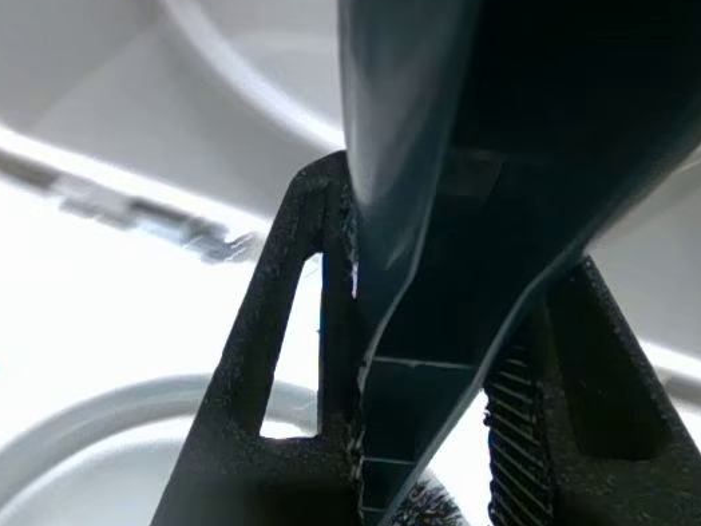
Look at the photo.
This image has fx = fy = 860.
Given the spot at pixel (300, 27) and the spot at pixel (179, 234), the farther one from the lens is the spot at pixel (179, 234).
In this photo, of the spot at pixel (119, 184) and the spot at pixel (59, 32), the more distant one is the spot at pixel (119, 184).
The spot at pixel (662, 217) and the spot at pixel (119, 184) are 24.8 centimeters apart.
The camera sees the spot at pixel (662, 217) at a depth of 33.4 centimeters.
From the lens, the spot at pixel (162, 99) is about 35.8 centimeters away.
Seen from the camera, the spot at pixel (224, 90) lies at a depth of 34.3 centimeters.
